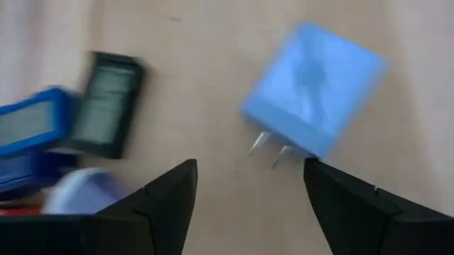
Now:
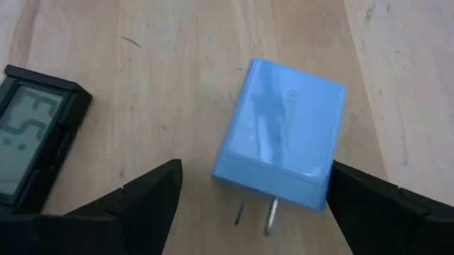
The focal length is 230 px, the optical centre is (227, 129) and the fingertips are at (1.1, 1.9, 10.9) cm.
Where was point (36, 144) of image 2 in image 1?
[119, 107]
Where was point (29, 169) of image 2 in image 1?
[114, 125]
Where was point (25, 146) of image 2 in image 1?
[112, 109]
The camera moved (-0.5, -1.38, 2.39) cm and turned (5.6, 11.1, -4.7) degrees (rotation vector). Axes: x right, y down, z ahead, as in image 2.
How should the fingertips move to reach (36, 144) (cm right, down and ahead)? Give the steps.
In image 1: (119, 107)
Lens distortion: small
Without the rotation = (119, 107) rotated by (-5.6, -11.1, 4.7) degrees = (61, 117)
Parallax in y = 117 - 144 = -27 px
Pixels from centre = 117 - 129 = -12 px
Depth = (focal length · move down - pixels from centre · move ahead) / parallax = (230 · (-1.38) - (-12) · 2.39) / (-27) = (-317.4 - (-28.68)) / (-27) = -288.72 / (-27) = 10.7 cm
Right of the camera ≈ -9.1 cm
Down from the camera ≈ 0.7 cm
Offset = (right, down, depth) - fingertips = (-9.1, 0.7, 10.7) - (1.1, 1.9, 10.9) = (-10.2, -1.2, -0.2) cm
Is that point where the fingertips would close? no
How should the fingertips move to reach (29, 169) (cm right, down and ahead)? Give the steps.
In image 1: (114, 125)
Lens distortion: small
Without the rotation = (114, 125) rotated by (-5.6, -11.1, 4.7) degrees = (52, 136)
Parallax in y = 136 - 169 = -33 px
Pixels from centre = 136 - 129 = 7 px
Depth = (focal length · move down - pixels from centre · move ahead) / parallax = (230 · (-1.38) - 7 · 2.39) / (-33) = (-317.4 - 16.73) / (-33) = -334.13 / (-33) = 10.1 cm
Right of the camera ≈ -8.9 cm
Down from the camera ≈ 1.8 cm
Offset = (right, down, depth) - fingertips = (-8.9, 1.8, 10.1) - (1.1, 1.9, 10.9) = (-10.0, -0.1, -0.8) cm
Is that point where the fingertips would close? no
